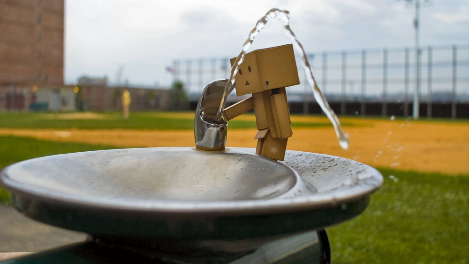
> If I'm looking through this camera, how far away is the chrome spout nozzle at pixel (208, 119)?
805 millimeters
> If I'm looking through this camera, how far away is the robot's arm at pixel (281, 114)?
769 millimeters
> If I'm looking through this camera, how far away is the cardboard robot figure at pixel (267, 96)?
778 millimeters
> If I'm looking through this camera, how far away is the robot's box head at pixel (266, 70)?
754 millimeters
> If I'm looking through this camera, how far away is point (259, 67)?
753 millimeters
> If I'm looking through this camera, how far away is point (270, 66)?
753 millimeters
